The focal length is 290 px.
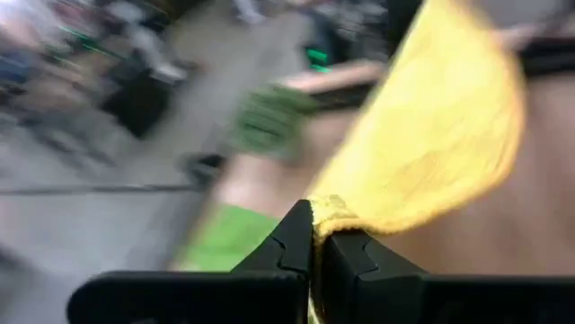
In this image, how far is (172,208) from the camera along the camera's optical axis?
6.629 feet

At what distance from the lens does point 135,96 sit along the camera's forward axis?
9.273ft

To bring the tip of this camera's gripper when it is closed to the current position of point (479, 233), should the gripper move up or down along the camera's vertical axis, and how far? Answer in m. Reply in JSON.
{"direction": "down", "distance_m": 0.057}

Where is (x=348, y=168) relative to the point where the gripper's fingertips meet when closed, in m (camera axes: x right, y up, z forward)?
(0.017, 0.017, 0.024)

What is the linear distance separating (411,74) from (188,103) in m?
3.314

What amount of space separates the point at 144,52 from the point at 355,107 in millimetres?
3671

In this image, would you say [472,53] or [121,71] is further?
[121,71]

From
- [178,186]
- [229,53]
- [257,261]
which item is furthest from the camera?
[229,53]

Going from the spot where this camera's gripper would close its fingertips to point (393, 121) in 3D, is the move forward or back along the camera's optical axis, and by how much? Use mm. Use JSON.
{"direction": "forward", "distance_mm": 29}

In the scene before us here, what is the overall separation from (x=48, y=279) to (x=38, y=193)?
152.5cm

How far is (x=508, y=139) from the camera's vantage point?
0.132 m

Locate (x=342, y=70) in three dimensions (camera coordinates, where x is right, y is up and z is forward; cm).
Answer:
(12.1, 21.2, 66.0)

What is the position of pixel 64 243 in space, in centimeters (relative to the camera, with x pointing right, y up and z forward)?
(-178.0, -62.4, 227.5)

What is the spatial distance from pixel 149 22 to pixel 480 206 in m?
3.919

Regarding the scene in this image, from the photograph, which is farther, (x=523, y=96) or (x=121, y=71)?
(x=121, y=71)

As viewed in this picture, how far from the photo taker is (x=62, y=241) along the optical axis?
2300 millimetres

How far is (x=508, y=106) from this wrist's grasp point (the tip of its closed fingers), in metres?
0.106

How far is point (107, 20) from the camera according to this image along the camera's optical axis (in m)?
3.094

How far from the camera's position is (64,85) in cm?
266.1

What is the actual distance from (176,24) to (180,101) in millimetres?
1738

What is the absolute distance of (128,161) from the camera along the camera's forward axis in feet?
9.107

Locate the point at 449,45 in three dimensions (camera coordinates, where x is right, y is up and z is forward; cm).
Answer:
(7.8, 5.8, 14.1)

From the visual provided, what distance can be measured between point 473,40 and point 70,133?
3354 millimetres

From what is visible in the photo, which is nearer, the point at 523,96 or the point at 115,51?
the point at 523,96

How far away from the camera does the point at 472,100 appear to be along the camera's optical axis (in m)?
0.137

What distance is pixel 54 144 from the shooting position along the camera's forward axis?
2.838 meters

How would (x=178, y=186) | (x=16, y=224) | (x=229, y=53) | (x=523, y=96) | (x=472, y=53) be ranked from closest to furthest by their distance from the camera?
1. (x=472, y=53)
2. (x=523, y=96)
3. (x=178, y=186)
4. (x=16, y=224)
5. (x=229, y=53)
